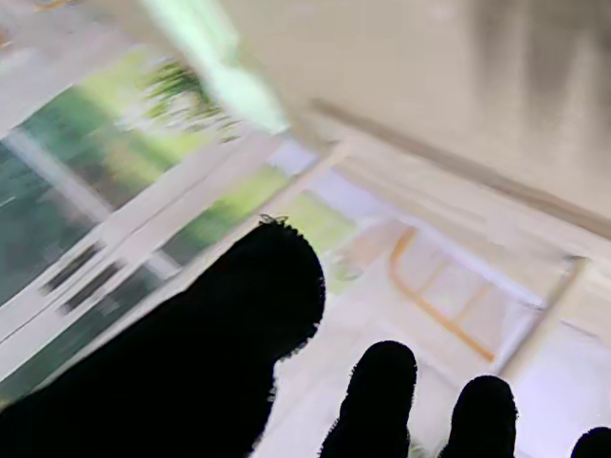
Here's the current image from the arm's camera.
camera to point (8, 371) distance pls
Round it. roughly 24 in
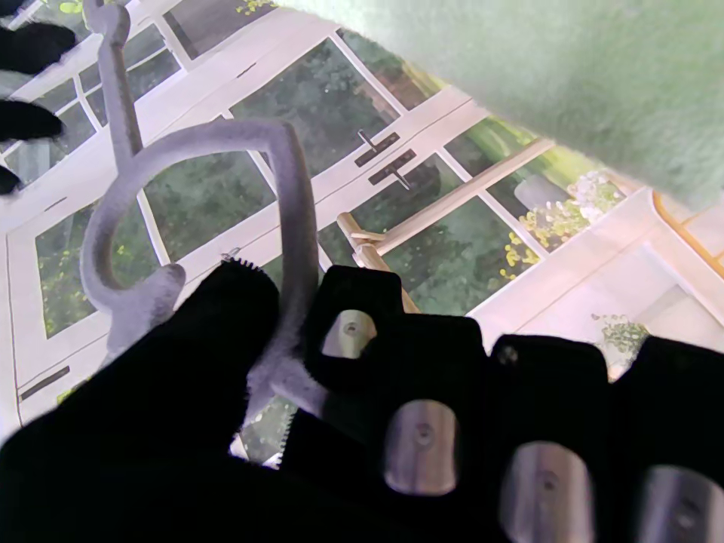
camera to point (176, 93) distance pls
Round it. roughly 29 in
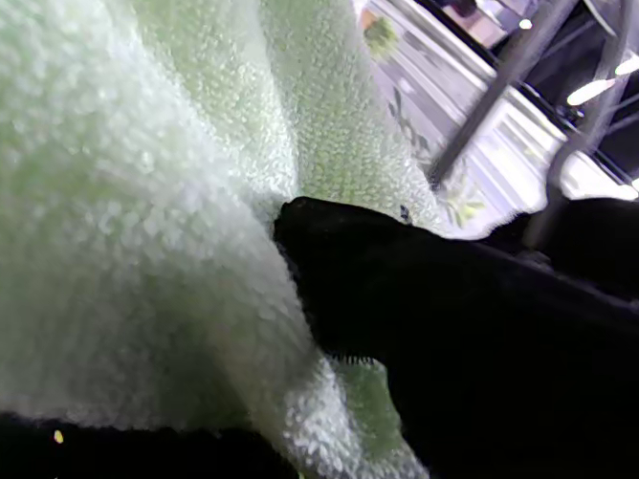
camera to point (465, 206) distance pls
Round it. roughly 35 in
